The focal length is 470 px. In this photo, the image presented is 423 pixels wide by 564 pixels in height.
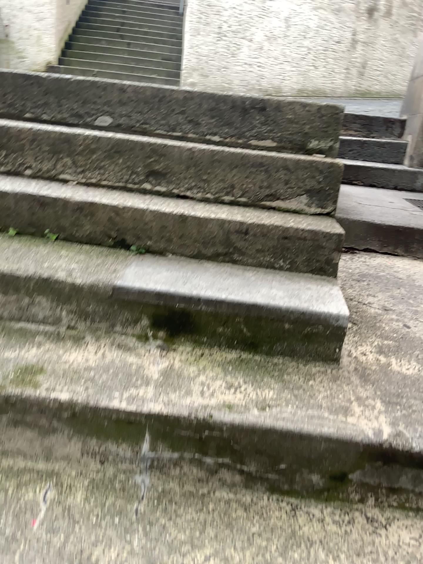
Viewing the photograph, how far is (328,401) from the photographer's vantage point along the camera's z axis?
107cm

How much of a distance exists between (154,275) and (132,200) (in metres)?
0.33

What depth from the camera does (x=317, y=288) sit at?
50.8 inches

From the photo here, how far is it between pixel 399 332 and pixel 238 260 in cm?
55

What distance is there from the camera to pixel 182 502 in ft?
3.20

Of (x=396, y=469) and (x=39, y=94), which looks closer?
(x=396, y=469)

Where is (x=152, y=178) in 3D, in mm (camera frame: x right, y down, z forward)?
(-208, -345, 1658)

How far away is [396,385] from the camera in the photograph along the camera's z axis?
3.83 feet

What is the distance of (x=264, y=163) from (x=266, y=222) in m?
0.30

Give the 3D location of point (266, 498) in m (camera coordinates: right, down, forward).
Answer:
(0.12, 0.48, 1.01)

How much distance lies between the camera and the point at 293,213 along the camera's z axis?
159cm

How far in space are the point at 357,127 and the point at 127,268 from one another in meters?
3.16

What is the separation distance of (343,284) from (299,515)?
107cm

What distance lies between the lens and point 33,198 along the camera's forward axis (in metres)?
1.49

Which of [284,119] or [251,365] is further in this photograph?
[284,119]

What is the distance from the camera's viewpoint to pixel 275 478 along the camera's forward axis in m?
1.02

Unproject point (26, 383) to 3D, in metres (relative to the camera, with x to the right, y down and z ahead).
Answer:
(-0.41, 0.24, 1.04)

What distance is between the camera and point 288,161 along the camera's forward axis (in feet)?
5.29

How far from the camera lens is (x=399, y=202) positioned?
272 centimetres

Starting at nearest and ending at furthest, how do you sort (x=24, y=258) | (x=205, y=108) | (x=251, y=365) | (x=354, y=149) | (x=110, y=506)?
(x=110, y=506), (x=251, y=365), (x=24, y=258), (x=205, y=108), (x=354, y=149)

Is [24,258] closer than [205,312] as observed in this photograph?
No

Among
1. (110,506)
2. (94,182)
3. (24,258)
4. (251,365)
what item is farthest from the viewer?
(94,182)

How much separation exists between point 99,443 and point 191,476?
8.5 inches
